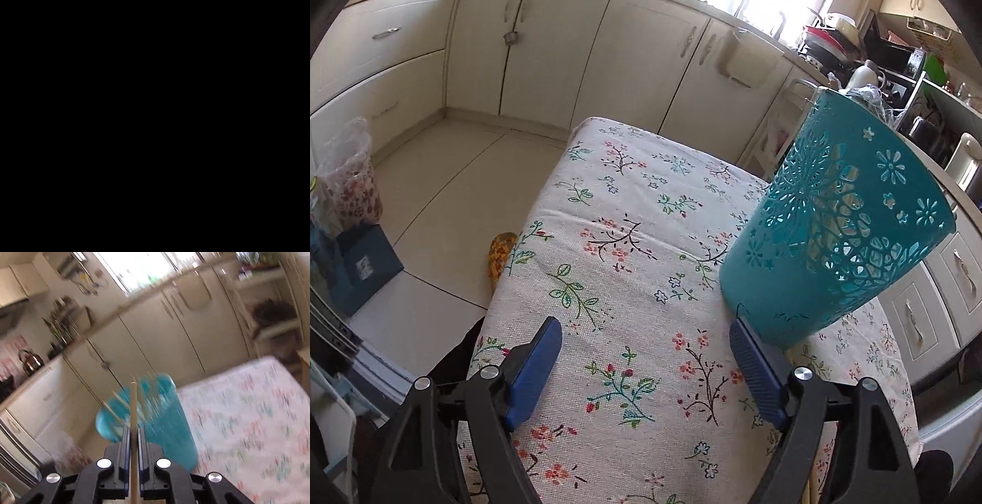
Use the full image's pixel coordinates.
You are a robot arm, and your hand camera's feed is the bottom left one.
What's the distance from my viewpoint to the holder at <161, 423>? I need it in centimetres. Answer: Its depth is about 19.1 cm.
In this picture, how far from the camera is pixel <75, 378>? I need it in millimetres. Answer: Approximately 1494 mm.
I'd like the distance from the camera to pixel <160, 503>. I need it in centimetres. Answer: That's 21.6 cm.
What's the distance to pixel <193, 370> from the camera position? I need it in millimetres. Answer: Pixel <193, 370> sits about 1223 mm away.
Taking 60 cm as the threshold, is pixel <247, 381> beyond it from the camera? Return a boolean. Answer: False
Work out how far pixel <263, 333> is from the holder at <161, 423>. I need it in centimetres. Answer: Straight line: 77.3 cm.
